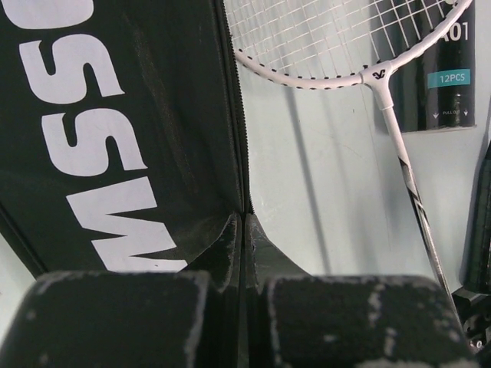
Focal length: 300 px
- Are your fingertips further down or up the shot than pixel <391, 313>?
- The fingertips are further up in the shot.
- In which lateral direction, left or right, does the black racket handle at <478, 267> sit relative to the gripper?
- The answer is right.
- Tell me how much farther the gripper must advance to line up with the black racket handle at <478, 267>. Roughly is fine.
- Looks like 8 centimetres.
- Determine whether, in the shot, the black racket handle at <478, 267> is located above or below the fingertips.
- The black racket handle at <478, 267> appears below the fingertips in the shot.
